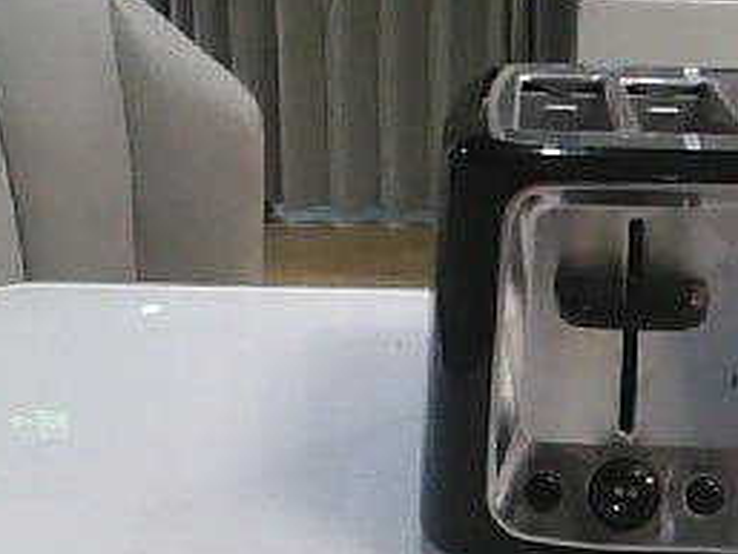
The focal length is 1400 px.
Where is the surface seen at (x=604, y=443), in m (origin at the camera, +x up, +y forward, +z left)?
(-0.062, 0.513, -0.087)

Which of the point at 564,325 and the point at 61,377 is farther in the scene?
the point at 61,377

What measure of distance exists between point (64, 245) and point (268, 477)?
1.062 m

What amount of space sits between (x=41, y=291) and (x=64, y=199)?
727 millimetres

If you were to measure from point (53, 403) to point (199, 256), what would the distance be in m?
0.929

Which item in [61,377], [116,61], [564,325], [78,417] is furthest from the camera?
[116,61]

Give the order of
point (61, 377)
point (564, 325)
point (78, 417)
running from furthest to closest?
point (61, 377)
point (78, 417)
point (564, 325)

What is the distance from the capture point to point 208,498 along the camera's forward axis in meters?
0.625

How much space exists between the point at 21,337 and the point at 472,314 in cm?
42.3

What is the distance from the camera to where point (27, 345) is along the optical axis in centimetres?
83.1

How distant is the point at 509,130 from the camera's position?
518mm

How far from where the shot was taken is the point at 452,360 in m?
0.509

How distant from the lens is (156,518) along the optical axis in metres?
0.607

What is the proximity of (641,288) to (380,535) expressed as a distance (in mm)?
172

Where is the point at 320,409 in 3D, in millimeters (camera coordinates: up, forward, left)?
(-68, 731, 25)

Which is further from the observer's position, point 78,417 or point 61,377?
point 61,377

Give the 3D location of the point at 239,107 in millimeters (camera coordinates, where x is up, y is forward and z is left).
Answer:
(190, 1630, 144)

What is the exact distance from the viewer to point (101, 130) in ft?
5.421

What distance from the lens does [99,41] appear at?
65.00 inches

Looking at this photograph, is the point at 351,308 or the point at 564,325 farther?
the point at 351,308

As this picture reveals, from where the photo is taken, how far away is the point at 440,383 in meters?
0.517

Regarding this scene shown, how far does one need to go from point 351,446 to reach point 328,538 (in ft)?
0.325

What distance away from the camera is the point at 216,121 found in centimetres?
162.7
